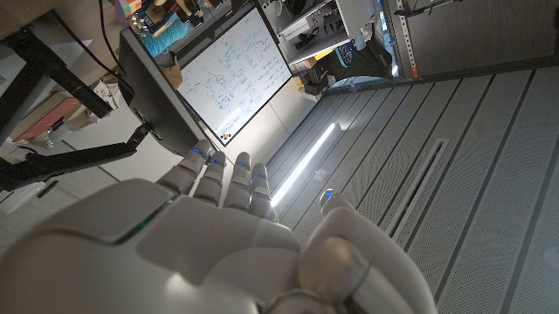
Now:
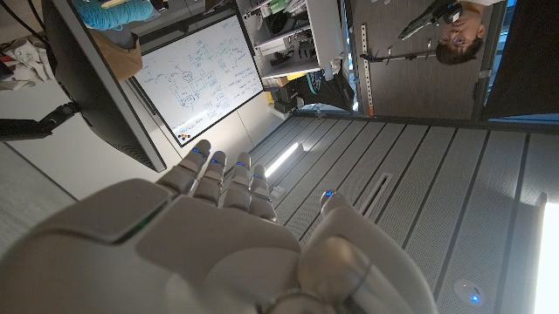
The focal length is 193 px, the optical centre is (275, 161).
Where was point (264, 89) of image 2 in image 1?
[292, 75]
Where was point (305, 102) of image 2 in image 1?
[336, 79]
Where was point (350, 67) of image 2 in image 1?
[384, 28]
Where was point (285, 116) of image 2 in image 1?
[317, 98]
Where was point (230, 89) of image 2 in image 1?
[260, 83]
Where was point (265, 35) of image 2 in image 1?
[287, 19]
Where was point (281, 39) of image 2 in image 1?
[304, 19]
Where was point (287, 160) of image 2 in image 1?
[326, 143]
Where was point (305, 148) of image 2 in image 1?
[342, 127]
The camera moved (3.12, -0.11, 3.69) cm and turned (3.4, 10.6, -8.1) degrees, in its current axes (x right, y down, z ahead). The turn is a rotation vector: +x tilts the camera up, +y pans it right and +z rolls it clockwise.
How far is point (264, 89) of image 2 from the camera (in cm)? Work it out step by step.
In image 1: (292, 75)
Lens distortion: small, but non-square pixels can throw off triangulation
Estimated depth ≈ 233.2 cm
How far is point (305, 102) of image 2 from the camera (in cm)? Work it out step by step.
In image 1: (336, 79)
Lens distortion: small, but non-square pixels can throw off triangulation
Estimated depth ≈ 250.9 cm
